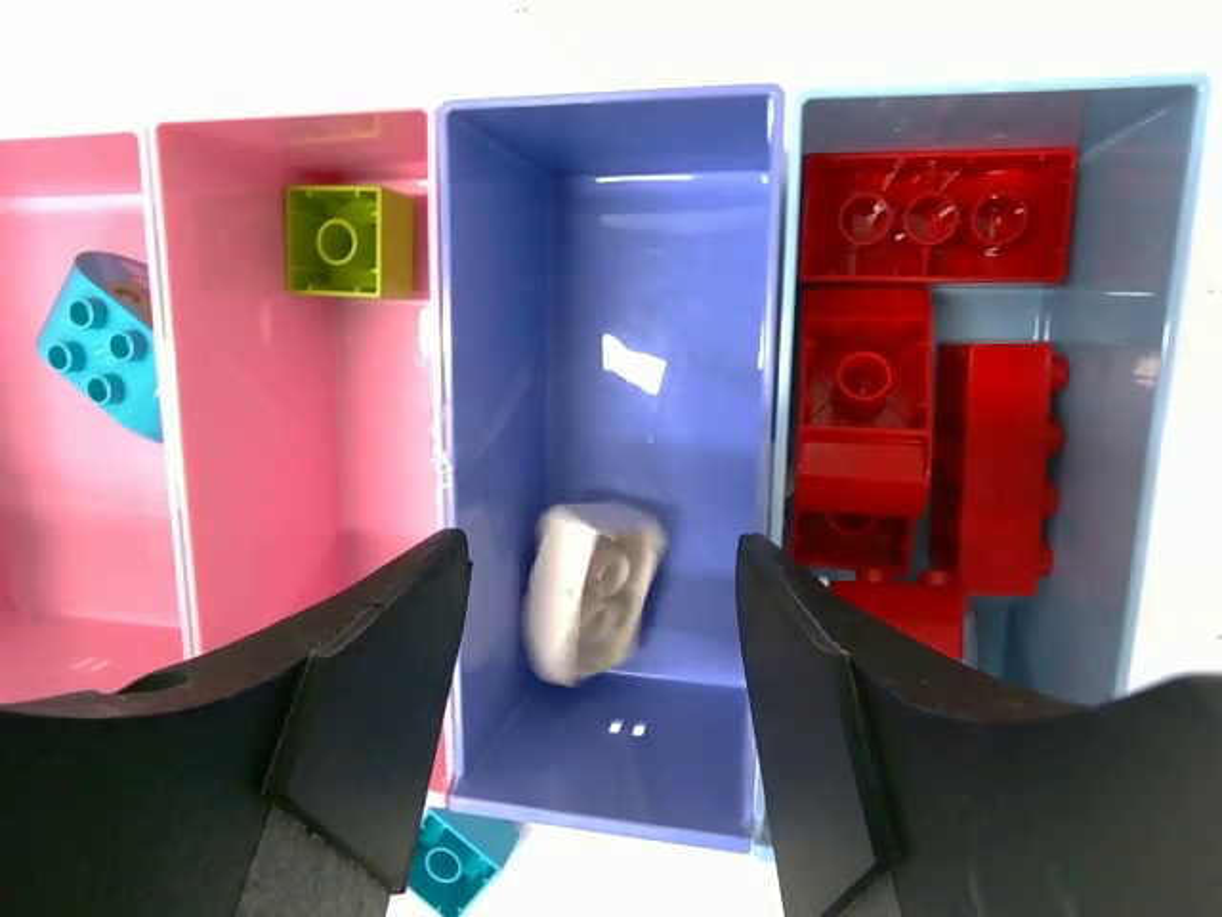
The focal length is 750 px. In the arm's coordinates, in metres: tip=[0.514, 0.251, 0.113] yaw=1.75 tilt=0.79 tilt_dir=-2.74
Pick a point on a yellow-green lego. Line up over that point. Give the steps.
Yellow-green lego: pixel (350, 239)
Spot straight below the gripper: (672, 484)
Error right in the picture ≈ -0.094 m
Error up in the picture ≈ 0.074 m
Picture right, in the arm's axes = (cos(yaw), sin(yaw)) = (cos(1.75), sin(1.75)) = (-0.178, 0.984)
Picture up, in the arm's axes = (-sin(yaw), cos(yaw)) = (-0.984, -0.178)
Move = error right × picture right + error up × picture up = -0.094 × (-0.178, 0.984) + 0.074 × (-0.984, -0.178) = (-0.056, -0.106) m
Goal = tip + move = (0.514, 0.251) + (-0.056, -0.106) = (0.458, 0.145) m
Length of the move = √((-0.056)² + (-0.106)²) = 0.120 m
Already lined up (within 0.02 m)? 0.120 ≥ 0.02, so no
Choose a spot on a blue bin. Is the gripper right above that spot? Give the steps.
Blue bin: pixel (613, 220)
Spot straight below the gripper: (672, 484)
Error right in the picture ≈ -0.018 m
Error up in the picture ≈ 0.080 m
Picture right, in the arm's axes = (cos(yaw), sin(yaw)) = (cos(1.75), sin(1.75)) = (-0.178, 0.984)
Picture up, in the arm's axes = (-sin(yaw), cos(yaw)) = (-0.984, -0.178)
Move = error right × picture right + error up × picture up = -0.018 × (-0.178, 0.984) + 0.080 × (-0.984, -0.178) = (-0.076, -0.032) m
Goal = tip + move = (0.514, 0.251) + (-0.076, -0.032) = (0.438, 0.219) m
Length of the move = √((-0.076)² + (-0.032)²) = 0.082 m
Lined up (within 0.02 m)? 0.082 ≥ 0.02, so no
